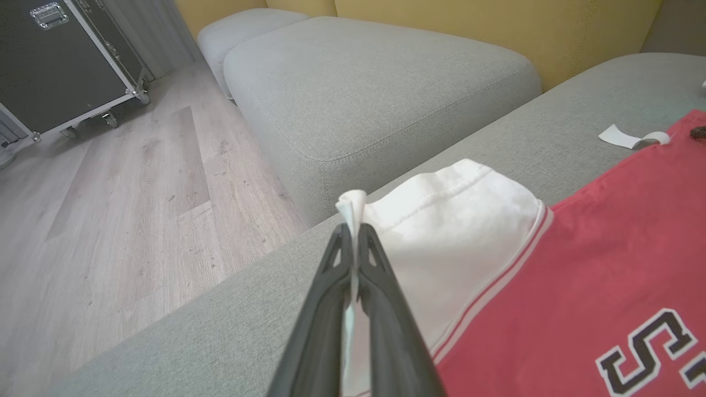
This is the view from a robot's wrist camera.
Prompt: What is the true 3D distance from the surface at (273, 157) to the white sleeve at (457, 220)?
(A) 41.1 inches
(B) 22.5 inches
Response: B

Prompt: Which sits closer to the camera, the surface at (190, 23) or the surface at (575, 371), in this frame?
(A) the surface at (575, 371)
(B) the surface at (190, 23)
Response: A

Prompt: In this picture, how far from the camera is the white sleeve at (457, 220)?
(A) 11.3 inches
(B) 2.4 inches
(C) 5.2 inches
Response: C

